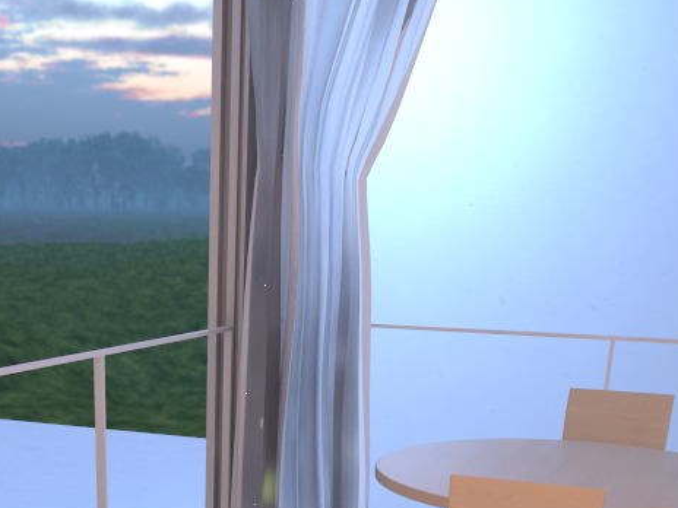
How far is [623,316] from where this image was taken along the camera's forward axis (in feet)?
28.2

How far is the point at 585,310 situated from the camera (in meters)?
8.68

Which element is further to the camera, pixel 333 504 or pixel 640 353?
pixel 640 353

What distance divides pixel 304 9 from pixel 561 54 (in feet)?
20.5

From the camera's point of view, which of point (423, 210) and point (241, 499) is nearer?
point (241, 499)

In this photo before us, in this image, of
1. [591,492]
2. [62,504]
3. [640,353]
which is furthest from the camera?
[62,504]

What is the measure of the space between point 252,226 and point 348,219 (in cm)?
20

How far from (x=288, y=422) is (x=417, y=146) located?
6474mm

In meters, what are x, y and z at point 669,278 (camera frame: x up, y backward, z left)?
(-0.20, -8.52, -2.10)

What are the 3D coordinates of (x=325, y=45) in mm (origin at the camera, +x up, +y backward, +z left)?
(362, -2643, 35)

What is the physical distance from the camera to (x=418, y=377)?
9.04 meters

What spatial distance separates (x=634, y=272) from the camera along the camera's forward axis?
8.58 m

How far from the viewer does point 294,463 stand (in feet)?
8.76

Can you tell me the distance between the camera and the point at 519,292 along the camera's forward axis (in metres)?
8.81

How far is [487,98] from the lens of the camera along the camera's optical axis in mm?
8892

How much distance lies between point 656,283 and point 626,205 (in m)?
0.53

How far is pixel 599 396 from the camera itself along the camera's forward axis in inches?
96.9

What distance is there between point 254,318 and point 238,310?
0.49 ft

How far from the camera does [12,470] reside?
1044cm

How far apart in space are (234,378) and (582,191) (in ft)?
20.5

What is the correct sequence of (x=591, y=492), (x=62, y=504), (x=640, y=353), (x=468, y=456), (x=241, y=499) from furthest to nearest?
(x=62, y=504) → (x=640, y=353) → (x=241, y=499) → (x=468, y=456) → (x=591, y=492)

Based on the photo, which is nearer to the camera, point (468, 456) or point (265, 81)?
point (468, 456)

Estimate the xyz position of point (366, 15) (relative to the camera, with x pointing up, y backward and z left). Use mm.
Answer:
(412, -2661, -41)
